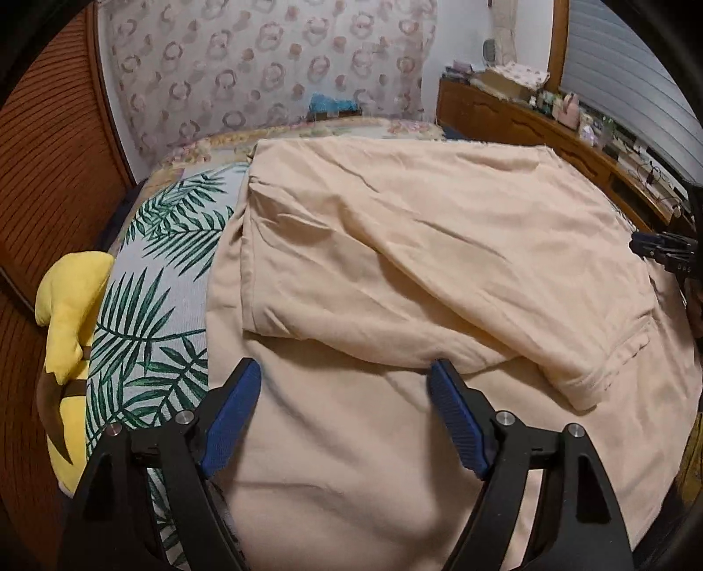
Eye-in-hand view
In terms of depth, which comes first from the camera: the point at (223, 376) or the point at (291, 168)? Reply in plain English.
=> Between the point at (223, 376) and the point at (291, 168), the one closer to the camera is the point at (223, 376).
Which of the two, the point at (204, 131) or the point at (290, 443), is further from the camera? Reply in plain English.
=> For the point at (204, 131) versus the point at (290, 443), the deeper object is the point at (204, 131).
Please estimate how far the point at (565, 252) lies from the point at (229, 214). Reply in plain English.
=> The vector from the point at (565, 252) to the point at (229, 214) has a length of 10.9 inches.
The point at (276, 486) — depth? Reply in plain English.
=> The point at (276, 486) appears at a camera distance of 3.3 inches.
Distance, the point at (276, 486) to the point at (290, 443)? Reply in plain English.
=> A string stretched from the point at (276, 486) to the point at (290, 443) would measure 0.8 inches.
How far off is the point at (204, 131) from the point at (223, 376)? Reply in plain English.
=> The distance from the point at (223, 376) to the point at (204, 131) is 75.5 inches.
